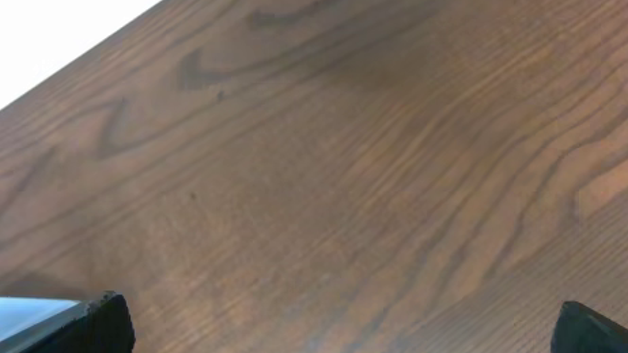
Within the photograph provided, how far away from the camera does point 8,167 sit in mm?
402

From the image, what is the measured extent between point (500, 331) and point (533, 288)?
37 mm

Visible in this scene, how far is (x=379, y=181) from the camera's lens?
33.2cm

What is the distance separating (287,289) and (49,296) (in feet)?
0.655

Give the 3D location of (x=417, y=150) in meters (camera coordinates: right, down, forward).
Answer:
(0.079, -0.020, 0.331)

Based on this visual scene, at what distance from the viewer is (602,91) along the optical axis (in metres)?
0.312

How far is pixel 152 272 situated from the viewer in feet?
1.165

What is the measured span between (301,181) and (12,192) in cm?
25.8

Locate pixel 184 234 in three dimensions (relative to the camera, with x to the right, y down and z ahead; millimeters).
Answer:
(-103, 46, 356)

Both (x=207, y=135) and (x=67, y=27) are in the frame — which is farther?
(x=67, y=27)

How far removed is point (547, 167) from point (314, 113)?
0.587ft

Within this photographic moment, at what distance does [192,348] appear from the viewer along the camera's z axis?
1.104 feet

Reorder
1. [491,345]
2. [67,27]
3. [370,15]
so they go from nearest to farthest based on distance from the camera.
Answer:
[491,345] → [370,15] → [67,27]

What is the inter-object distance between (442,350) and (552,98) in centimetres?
20.1

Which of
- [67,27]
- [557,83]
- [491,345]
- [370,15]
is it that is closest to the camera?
[491,345]

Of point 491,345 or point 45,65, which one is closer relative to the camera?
point 491,345

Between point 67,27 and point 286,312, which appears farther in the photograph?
point 67,27

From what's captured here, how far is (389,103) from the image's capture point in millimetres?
343

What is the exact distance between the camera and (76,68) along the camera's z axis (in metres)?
0.410

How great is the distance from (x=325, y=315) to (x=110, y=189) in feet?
0.682

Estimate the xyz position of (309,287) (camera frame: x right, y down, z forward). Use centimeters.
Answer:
(-0.3, 8.2, 32.8)

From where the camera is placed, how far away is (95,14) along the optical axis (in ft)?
1.348

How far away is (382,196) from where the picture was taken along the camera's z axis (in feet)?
1.081
